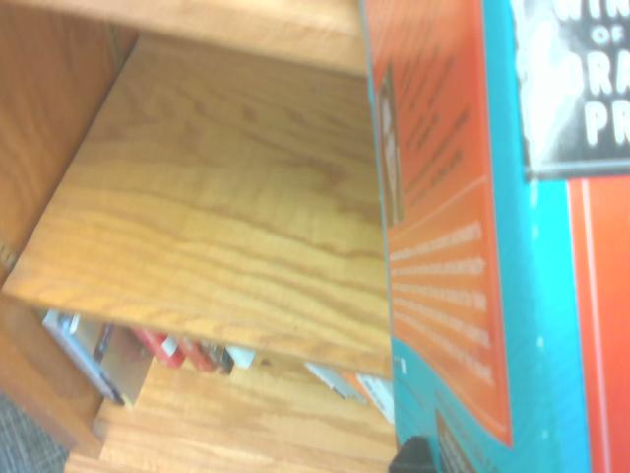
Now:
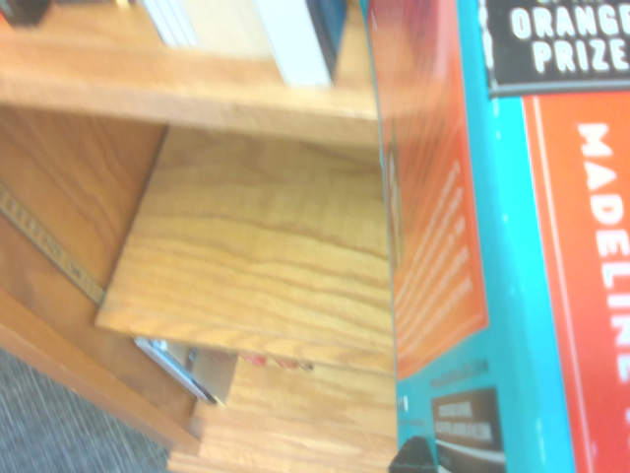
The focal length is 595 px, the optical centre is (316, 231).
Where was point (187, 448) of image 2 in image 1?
[88, 449]
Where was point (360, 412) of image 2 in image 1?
[275, 421]
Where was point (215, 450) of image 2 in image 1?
[117, 454]
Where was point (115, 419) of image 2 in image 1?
[11, 419]
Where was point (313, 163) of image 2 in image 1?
[251, 150]
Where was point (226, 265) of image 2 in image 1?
[152, 241]
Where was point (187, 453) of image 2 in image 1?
[87, 456]
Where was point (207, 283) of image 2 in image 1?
[129, 257]
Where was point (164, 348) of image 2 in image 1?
[73, 330]
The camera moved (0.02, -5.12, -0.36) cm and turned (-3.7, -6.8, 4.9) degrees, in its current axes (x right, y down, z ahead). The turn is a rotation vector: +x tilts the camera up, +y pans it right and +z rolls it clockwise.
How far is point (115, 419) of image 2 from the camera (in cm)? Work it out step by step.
Same point in image 1: (11, 419)
Lens distortion: small
Corrected for the turn = (11, 419) rotated by (3.7, 6.8, -4.9) degrees = (114, 390)
Disparity in y = 390 - 419 = -29 px
Pixels from centre = 390 - 231 = 159 px
Depth = (focal length × move down - pixels from centre × move ahead) / disparity = (595 × (-5.12) - 159 × (-0.36)) / (-29) = (-3046.4 - (-57.24)) / (-29) = -2989.16 / (-29) = 103.1 cm
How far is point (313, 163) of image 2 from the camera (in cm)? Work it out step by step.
Same point in image 1: (251, 150)
Lens distortion: small
Corrected for the turn = (251, 150) rotated by (3.7, 6.8, -4.9) degrees = (313, 114)
Disparity in y = 114 - 163 = -49 px
Pixels from centre = 114 - 231 = -117 px
Depth = (focal length × move down - pixels from centre × move ahead) / disparity = (595 × (-5.12) - (-117) × (-0.36)) / (-49) = (-3046.4 - 42.12) / (-49) = -3088.52 / (-49) = 63.0 cm
